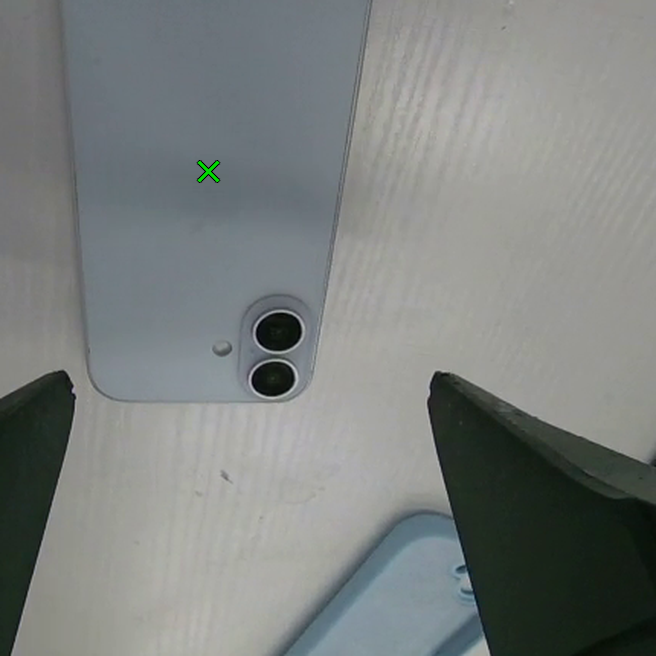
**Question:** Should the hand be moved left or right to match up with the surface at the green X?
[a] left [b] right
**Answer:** a

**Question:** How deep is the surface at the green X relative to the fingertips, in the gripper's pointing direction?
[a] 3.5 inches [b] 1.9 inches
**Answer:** b

